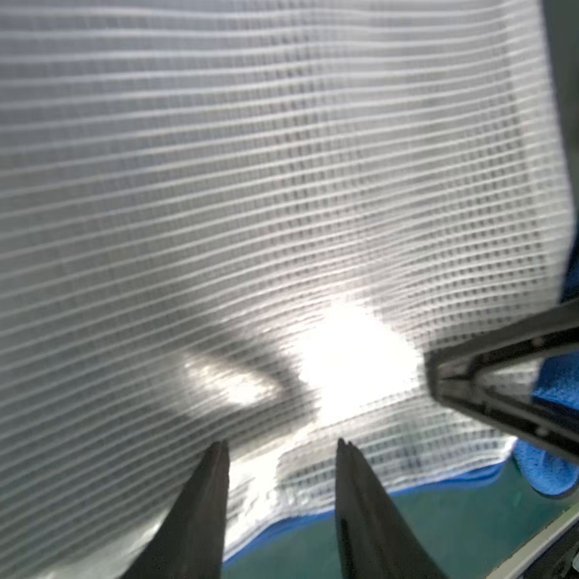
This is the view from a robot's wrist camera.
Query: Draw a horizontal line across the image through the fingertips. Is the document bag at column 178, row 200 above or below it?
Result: In the image, the document bag at column 178, row 200 is above the fingertips.
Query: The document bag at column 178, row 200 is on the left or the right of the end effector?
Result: The document bag at column 178, row 200 is positioned to the gripper's left.
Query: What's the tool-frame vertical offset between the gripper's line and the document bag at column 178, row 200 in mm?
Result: In the wrist view, the vertical jog that puts the tool tip in line with the document bag at column 178, row 200 is 70 mm up.
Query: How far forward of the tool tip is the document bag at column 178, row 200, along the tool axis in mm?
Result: To be level with the document bag at column 178, row 200, the gripper must still advance 14 mm.
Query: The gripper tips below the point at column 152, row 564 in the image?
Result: No.
